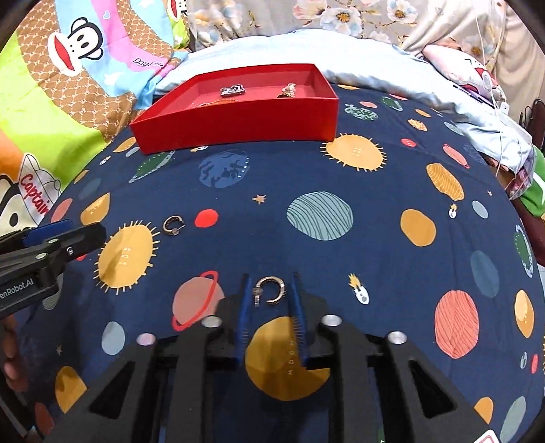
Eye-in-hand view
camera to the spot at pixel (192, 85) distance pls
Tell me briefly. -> Around 34.6 cm.
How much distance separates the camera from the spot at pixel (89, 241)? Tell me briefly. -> Looks like 10.9 cm.
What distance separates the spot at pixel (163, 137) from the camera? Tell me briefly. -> The spot at pixel (163, 137) sits about 22.1 cm away.
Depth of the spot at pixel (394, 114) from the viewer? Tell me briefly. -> I'd estimate 27.7 cm.
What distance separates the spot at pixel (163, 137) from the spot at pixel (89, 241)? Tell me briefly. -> Just about 15.9 cm.
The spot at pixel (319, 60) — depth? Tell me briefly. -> Depth: 42.1 cm.
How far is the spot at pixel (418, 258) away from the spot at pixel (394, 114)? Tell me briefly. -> ~26.4 cm
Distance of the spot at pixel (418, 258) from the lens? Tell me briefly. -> About 12.7 cm.
